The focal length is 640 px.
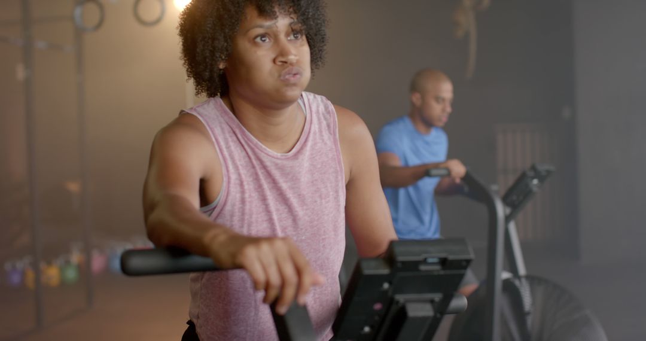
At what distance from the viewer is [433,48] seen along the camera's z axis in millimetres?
5145

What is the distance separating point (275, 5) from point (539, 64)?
4612mm

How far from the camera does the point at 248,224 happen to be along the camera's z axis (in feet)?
3.29

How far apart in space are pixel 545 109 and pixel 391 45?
155 centimetres

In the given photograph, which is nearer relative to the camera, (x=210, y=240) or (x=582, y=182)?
(x=210, y=240)

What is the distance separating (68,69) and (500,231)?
136 inches

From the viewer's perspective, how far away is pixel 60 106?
14.4ft

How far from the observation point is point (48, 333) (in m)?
3.45

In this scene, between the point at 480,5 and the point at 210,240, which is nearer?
the point at 210,240

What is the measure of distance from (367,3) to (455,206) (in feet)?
6.56

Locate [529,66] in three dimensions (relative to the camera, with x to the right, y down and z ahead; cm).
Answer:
(169, -86, 527)

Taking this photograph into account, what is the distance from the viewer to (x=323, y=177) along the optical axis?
1070 millimetres

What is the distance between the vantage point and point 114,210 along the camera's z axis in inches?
185

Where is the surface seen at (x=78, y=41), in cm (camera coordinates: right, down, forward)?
(-143, -75, 376)

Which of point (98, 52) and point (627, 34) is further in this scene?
point (627, 34)

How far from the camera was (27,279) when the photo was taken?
4.41 meters

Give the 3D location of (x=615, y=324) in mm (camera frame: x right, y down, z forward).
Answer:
(1800, 949, 3959)

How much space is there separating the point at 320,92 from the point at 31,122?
155cm

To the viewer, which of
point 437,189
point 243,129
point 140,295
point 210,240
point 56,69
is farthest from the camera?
point 56,69

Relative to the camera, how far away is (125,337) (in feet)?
10.6

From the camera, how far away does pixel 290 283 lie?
22.9 inches

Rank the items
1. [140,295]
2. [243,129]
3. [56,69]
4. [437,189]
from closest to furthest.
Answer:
[243,129] < [437,189] < [140,295] < [56,69]

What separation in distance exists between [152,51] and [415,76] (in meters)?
1.81
